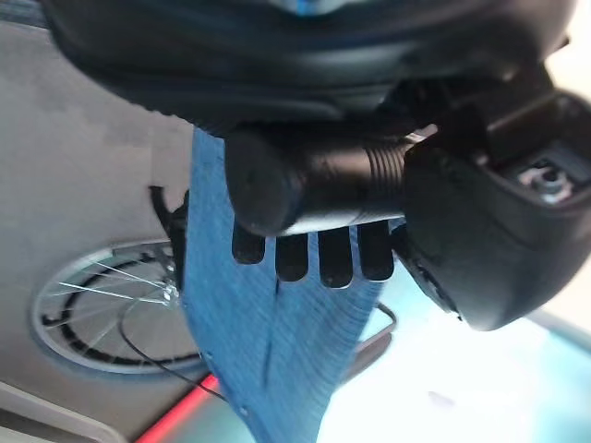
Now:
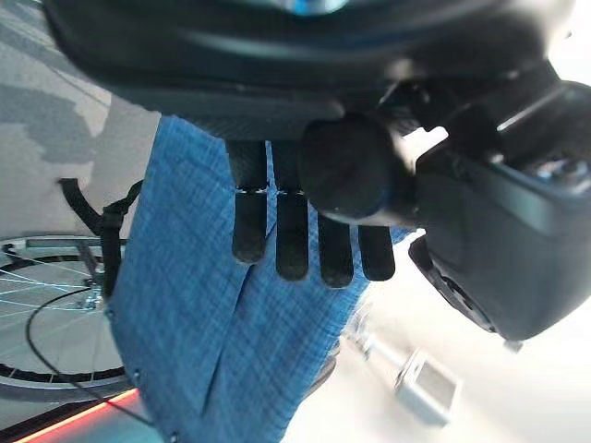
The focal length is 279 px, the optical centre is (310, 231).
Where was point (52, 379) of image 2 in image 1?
[142, 364]
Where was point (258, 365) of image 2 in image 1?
[299, 348]
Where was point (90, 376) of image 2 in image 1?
[173, 359]
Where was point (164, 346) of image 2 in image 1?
[226, 332]
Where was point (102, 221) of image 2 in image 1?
[170, 225]
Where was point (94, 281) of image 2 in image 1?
[170, 278]
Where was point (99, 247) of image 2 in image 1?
[170, 248]
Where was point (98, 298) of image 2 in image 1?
[174, 292]
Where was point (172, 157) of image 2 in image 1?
[207, 162]
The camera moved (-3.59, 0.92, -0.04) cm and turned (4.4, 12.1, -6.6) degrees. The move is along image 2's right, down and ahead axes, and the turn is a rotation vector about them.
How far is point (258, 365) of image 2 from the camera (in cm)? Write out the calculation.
In image 1: (299, 348)
Lens distortion: small
Corrected for the turn = (299, 348) rotated by (-4.4, -12.1, 6.6) degrees = (221, 373)
Disparity in x = 221 − 258 = -37 px
Pixels from centre = 221 − 310 = -89 px
Depth = (focal length × move right − pixels from centre × move ahead) ÷ disparity = (279 × (-3.59) − (-89) × (-0.04)) ÷ (-37) = (-1001.61 − 3.56) ÷ (-37) = -1005.17 ÷ (-37) = 27.2 cm
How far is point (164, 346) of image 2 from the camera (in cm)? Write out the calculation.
In image 1: (226, 332)
Lens distortion: small
Corrected for the turn = (226, 332) rotated by (-4.4, -12.1, 6.6) degrees = (138, 353)
Disparity in x = 138 − 164 = -26 px
Pixels from centre = 138 − 310 = -172 px
Depth = (focal length × move right − pixels from centre × move ahead) ÷ disparity = (279 × (-3.59) − (-172) × (-0.04)) ÷ (-26) = (-1001.61 − 6.88) ÷ (-26) = -1008.49 ÷ (-26) = 38.8 cm
